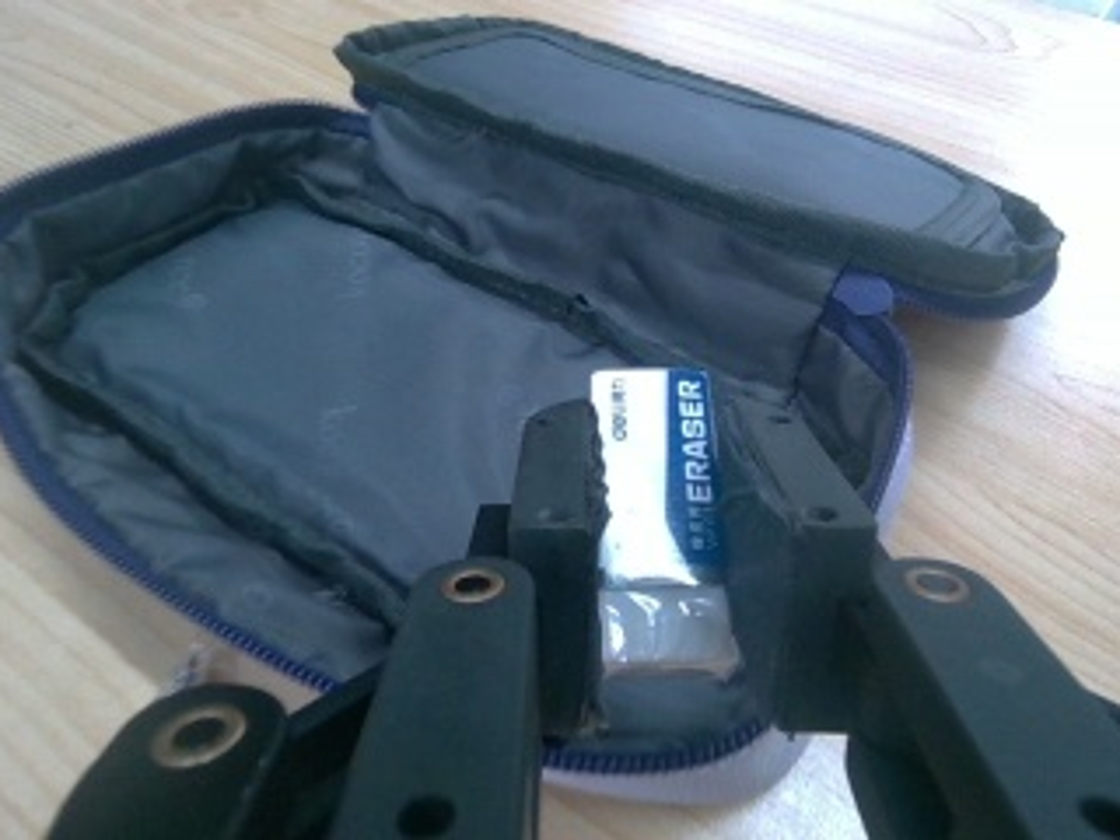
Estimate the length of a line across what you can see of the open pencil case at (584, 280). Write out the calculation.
Physical size ≈ 24.1 cm
Opposite edges: (18, 468), (939, 163)
Size in pixels = √((939 - 18)² + (468 - 163)²) = 970 px
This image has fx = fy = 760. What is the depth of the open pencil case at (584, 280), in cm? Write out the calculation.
Distance from the camera = focal length · physical size / size in pixels = 760 · 24.1 / 970 = 18.9 cm
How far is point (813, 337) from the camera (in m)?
0.18
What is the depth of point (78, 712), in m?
0.15
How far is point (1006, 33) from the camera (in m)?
0.32
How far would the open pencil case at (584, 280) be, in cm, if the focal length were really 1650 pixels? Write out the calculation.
Distance from the camera = focal length · physical size / size in pixels = 1650 · 24.1 / 970 = 41.0 cm
